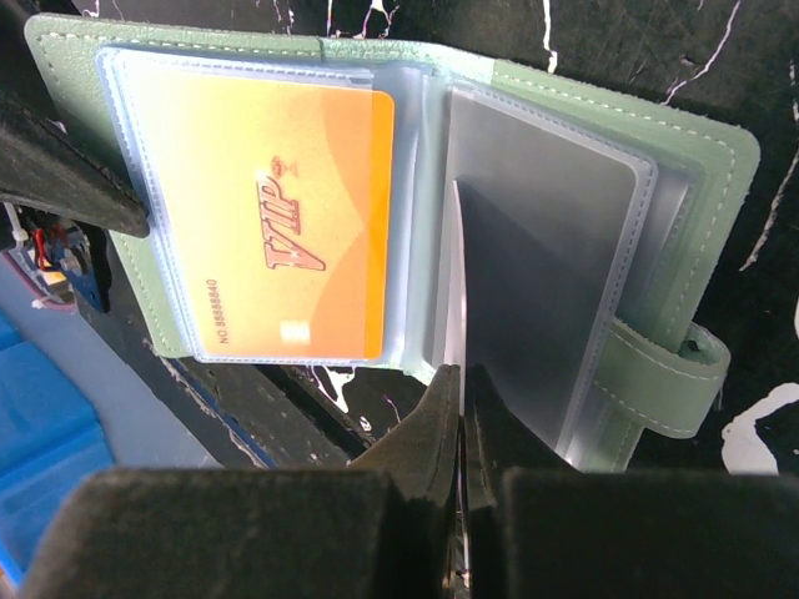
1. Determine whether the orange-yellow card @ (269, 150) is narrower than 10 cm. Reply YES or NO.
YES
